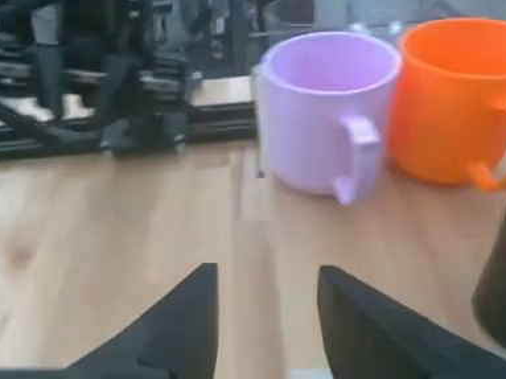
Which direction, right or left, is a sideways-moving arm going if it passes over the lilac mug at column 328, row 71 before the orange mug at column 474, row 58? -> right
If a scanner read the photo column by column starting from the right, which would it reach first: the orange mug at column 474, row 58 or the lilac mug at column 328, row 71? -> the orange mug
